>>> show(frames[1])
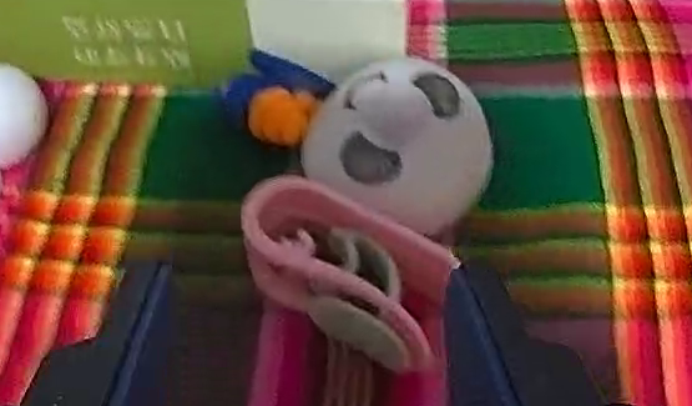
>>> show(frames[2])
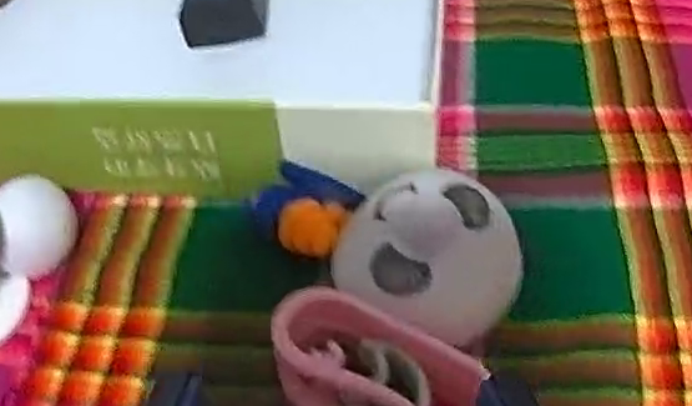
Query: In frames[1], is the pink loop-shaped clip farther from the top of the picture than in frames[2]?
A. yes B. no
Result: B
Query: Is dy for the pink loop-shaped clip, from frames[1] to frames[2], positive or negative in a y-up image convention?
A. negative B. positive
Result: A
